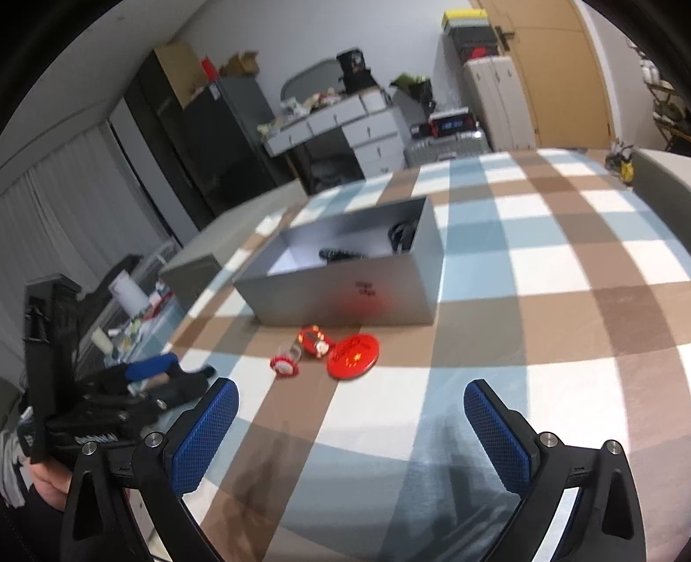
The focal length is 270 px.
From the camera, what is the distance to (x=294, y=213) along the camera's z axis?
24.03 inches

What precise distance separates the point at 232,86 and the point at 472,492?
242.4 cm

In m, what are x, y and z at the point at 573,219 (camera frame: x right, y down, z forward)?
(0.242, -0.073, 0.209)

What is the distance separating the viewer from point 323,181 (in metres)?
1.990

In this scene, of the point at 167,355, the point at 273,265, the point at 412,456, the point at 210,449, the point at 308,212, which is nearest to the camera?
the point at 210,449

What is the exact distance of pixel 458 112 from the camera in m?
1.103

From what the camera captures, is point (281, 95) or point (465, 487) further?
point (281, 95)

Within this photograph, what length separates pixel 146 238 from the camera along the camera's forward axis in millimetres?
2718

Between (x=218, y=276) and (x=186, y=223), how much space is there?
9.055 feet

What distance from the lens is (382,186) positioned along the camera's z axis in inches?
20.34

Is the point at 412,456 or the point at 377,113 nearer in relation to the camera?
the point at 412,456

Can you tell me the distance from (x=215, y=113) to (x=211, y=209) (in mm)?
1025

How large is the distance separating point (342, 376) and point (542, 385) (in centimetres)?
13.3

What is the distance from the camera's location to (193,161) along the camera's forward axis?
2096 mm

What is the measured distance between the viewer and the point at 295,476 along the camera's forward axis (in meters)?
0.134

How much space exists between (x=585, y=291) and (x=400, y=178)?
1.425ft

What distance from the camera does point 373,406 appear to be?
158 mm

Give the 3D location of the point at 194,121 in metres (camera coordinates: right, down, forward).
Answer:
(-1.271, -1.372, 1.743)

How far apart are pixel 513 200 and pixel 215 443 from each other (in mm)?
369

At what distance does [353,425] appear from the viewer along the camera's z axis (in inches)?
5.97

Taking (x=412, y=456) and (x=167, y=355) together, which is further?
(x=167, y=355)

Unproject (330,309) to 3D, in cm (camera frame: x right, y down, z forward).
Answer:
(-1.3, 2.4, 22.2)

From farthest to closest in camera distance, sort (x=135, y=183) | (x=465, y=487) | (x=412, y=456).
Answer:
1. (x=135, y=183)
2. (x=412, y=456)
3. (x=465, y=487)
